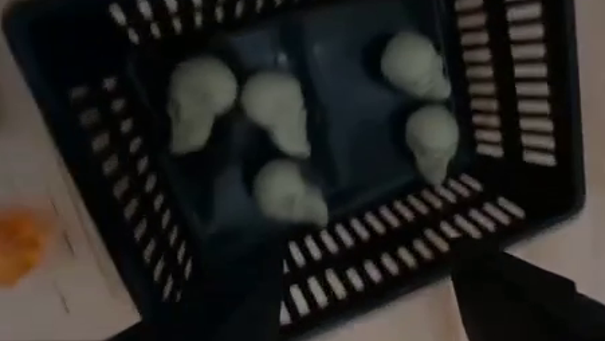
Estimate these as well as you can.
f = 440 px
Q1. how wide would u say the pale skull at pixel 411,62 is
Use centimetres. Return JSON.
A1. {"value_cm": 2.0}

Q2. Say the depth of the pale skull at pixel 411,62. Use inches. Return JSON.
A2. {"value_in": 6.4}

